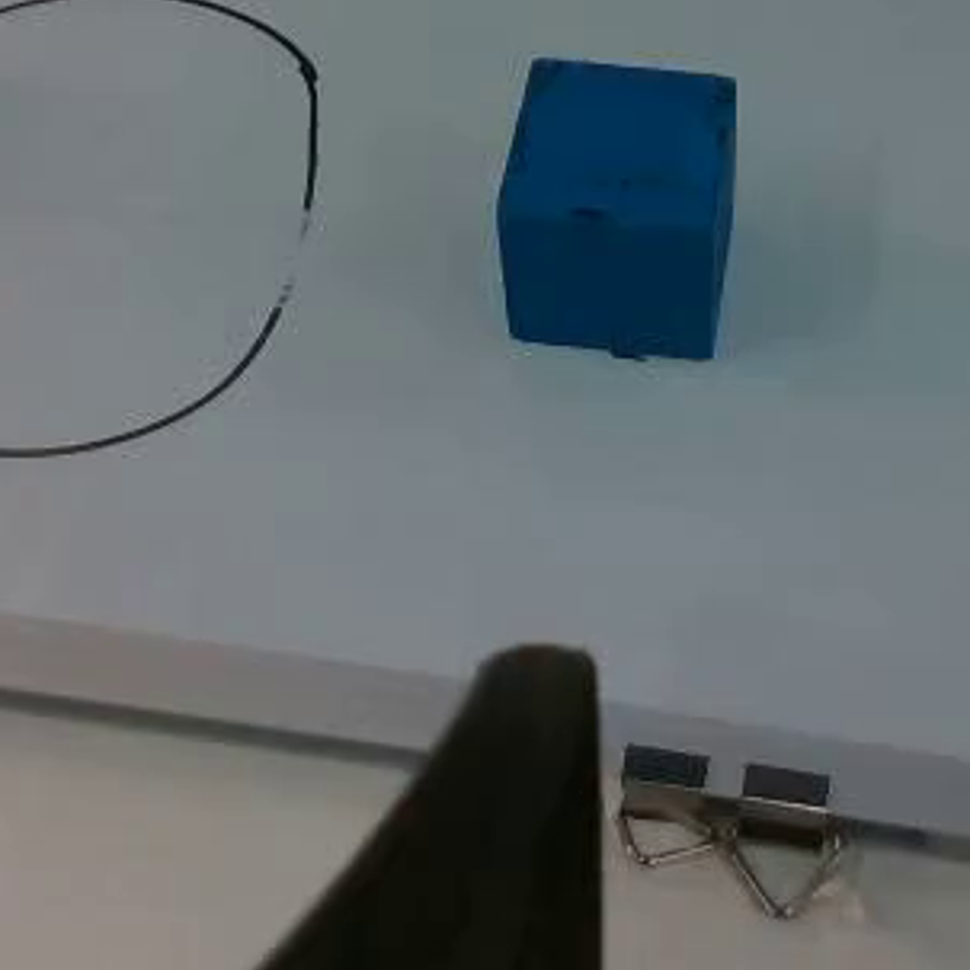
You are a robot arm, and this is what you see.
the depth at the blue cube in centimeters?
43
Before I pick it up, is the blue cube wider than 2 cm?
Yes
